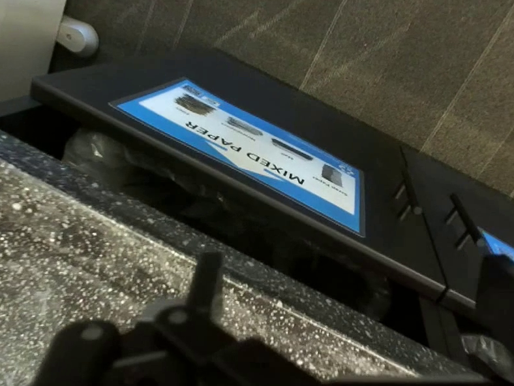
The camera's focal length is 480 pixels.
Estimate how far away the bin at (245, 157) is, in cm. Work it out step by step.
Real size ≈ 44.5 cm
Edges: (91, 66), (427, 232)
Apparent size = sqrt((427 - 91)^2 + (232 - 66)^2) = 375 px
Distance = focal length * real size / apparent size = 480 * 44.5 / 375 = 57.0 cm
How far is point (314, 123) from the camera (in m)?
0.814
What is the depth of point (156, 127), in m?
0.488
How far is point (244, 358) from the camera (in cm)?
9.1
